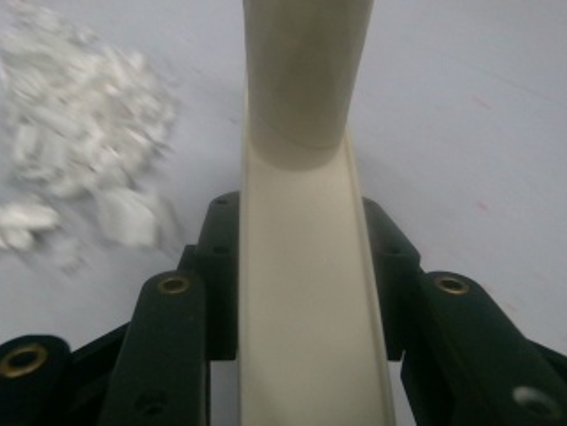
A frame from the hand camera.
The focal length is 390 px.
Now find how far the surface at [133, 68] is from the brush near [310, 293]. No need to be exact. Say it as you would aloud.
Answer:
Twenty centimetres.
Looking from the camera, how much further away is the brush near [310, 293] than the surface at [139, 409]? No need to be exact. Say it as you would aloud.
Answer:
Three centimetres.
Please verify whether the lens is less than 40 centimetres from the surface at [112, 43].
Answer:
Yes.
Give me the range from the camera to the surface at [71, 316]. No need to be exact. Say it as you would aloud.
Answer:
Fifteen centimetres.
